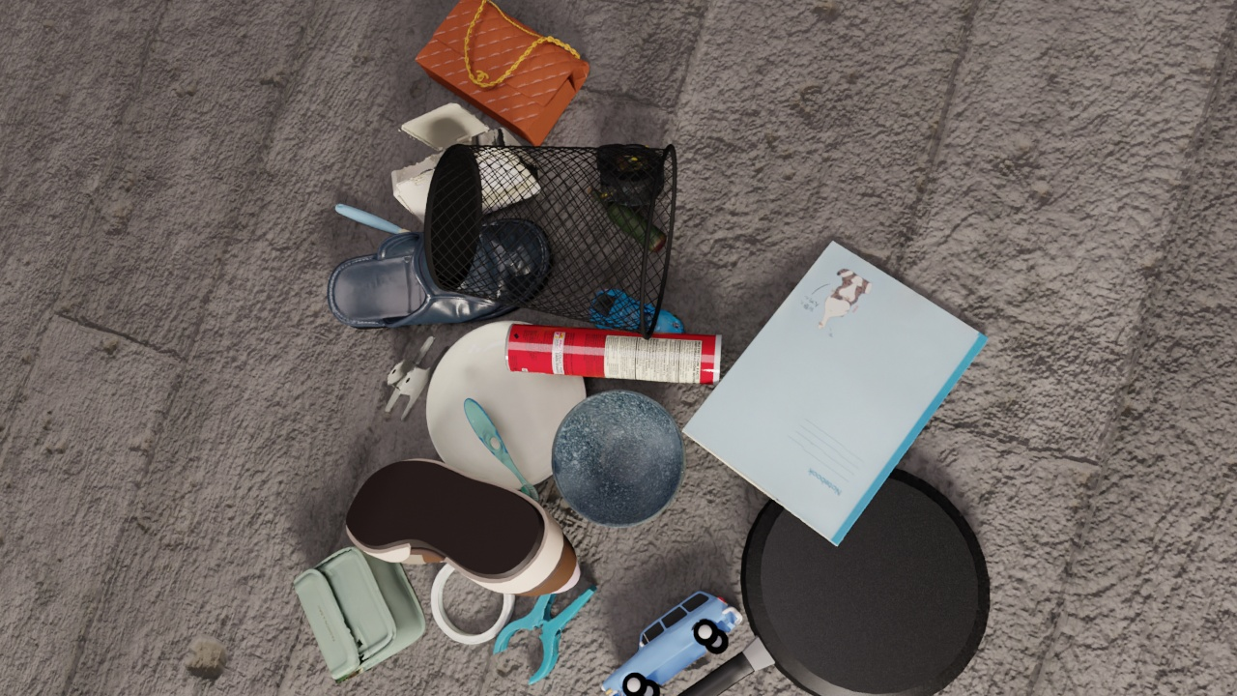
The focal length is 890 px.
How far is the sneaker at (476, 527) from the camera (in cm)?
92.3
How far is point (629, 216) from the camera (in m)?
0.95
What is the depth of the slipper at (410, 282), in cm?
96.9
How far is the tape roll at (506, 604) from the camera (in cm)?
95.1
